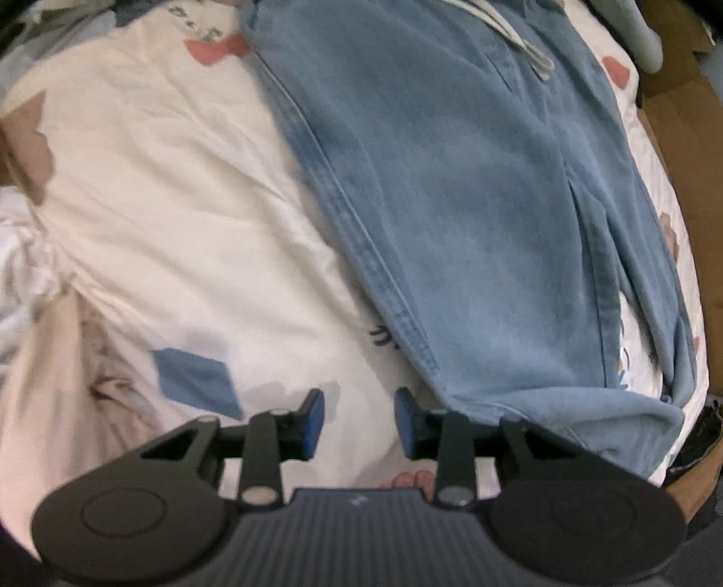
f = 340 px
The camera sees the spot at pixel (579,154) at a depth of 24.9 cm.
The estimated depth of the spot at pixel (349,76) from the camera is 18.7 cm.
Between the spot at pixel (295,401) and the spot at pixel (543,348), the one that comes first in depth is the spot at pixel (295,401).
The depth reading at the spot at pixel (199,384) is 17.8 cm.
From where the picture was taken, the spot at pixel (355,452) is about 20.6 cm away.
